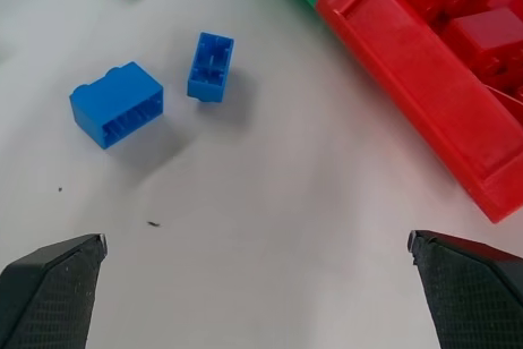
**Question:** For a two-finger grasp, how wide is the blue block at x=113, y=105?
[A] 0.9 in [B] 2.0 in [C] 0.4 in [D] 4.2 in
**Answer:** [A] 0.9 in

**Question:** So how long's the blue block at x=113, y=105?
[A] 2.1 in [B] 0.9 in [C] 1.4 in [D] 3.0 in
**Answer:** [C] 1.4 in

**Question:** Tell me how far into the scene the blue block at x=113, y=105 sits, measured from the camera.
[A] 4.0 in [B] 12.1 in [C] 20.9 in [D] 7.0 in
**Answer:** [D] 7.0 in

